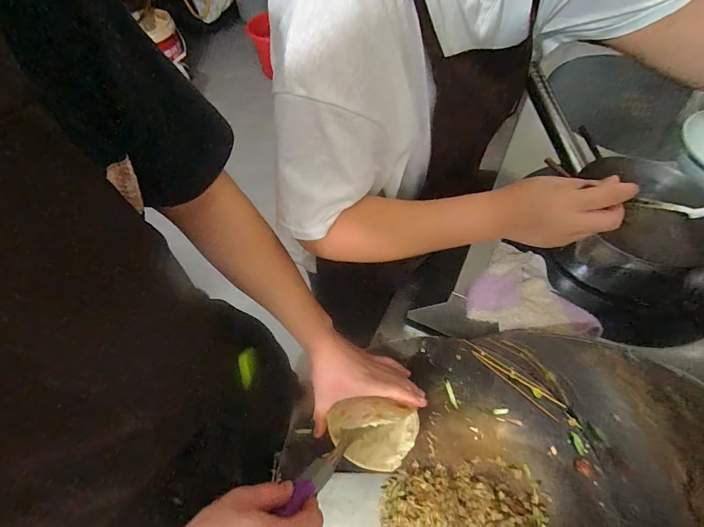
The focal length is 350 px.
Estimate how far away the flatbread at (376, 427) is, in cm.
41.7
